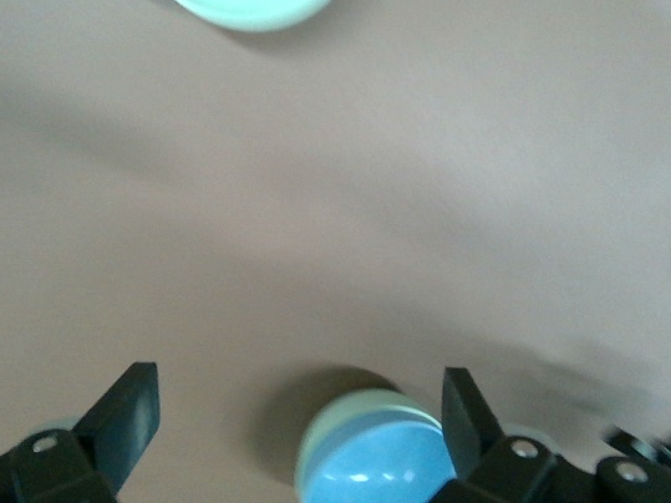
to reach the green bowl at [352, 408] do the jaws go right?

Yes

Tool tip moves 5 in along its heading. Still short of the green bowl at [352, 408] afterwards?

Yes

